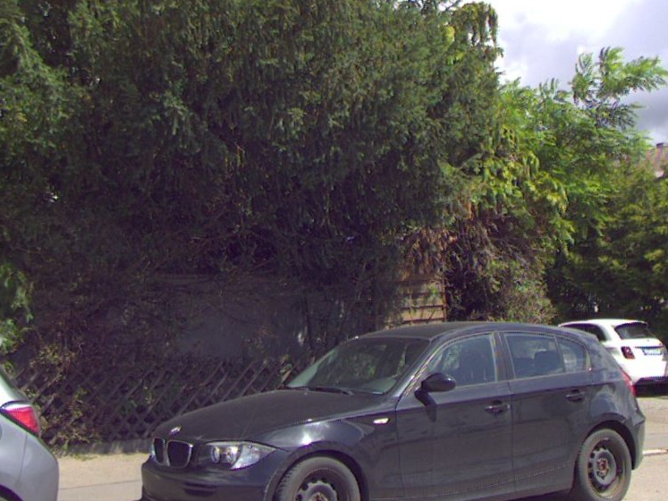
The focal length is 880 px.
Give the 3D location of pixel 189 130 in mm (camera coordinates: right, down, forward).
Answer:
(-1370, -1085, 8230)

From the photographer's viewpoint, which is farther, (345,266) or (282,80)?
(345,266)

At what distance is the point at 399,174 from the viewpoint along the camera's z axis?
950cm

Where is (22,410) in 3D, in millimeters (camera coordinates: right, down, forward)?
(-1703, 836, 4661)

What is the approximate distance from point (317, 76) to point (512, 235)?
4.65 m

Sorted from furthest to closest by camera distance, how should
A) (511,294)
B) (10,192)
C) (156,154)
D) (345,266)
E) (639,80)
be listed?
(639,80) → (511,294) → (345,266) → (156,154) → (10,192)

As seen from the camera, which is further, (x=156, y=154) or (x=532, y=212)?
(x=532, y=212)

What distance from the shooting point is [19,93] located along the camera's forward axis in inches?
317

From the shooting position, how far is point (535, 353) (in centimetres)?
735

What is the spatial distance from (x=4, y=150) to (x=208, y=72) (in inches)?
80.5

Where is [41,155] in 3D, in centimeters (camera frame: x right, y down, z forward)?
(-278, -87, 819)

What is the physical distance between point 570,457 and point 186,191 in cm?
478

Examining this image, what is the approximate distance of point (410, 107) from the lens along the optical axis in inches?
343

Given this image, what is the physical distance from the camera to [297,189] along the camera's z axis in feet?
34.2

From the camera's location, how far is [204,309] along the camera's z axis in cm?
1127

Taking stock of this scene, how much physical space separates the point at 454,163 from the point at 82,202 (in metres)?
5.33

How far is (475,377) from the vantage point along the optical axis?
21.7 ft

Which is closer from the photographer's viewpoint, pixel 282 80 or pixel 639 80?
pixel 282 80

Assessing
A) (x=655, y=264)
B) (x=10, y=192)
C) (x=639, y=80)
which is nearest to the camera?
(x=10, y=192)

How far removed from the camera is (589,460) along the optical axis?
7.05 meters

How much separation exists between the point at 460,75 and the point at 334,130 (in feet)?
6.29

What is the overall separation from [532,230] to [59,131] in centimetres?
683

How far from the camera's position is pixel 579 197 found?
14.1 meters
